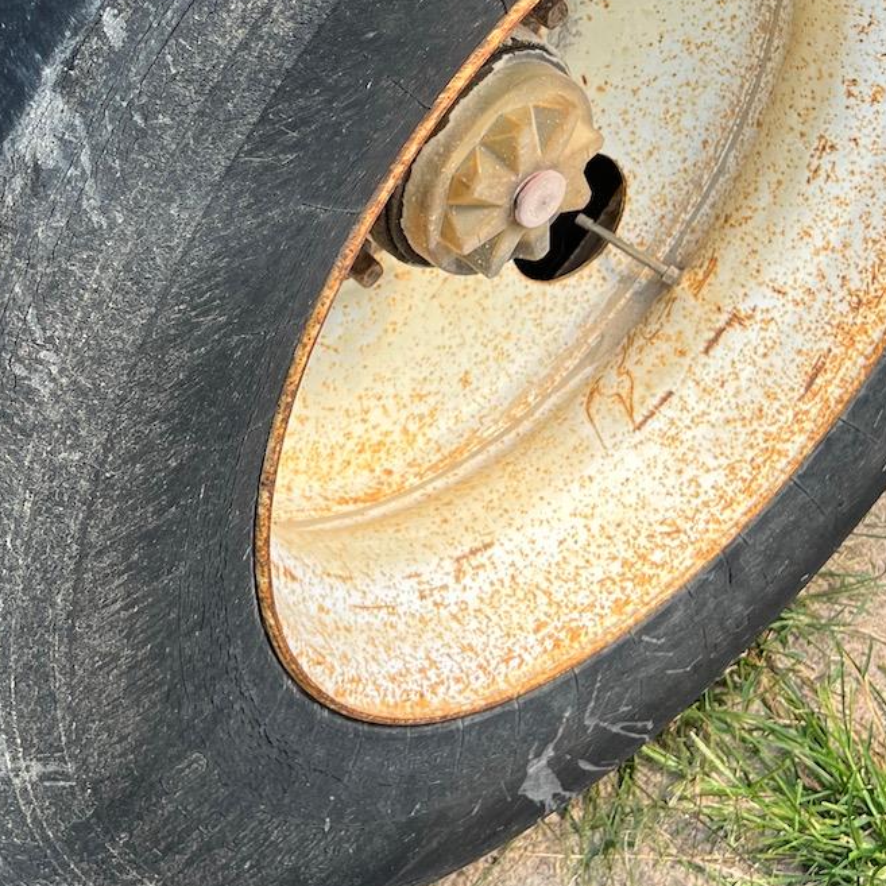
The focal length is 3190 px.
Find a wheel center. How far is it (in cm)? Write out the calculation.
Position in the image: (499, 170)
Endpoints: (428, 260), (569, 74)
Size in pixels = √((569 - 428)² + (260 - 74)²) = 233 px
Physical size ≈ 14.5 cm
Depth = focal length × physical size / size in pixels = 3190 × 14.5 / 233 = 198.5 cm
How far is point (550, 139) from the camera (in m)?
1.985
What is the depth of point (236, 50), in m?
1.596
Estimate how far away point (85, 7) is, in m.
1.575
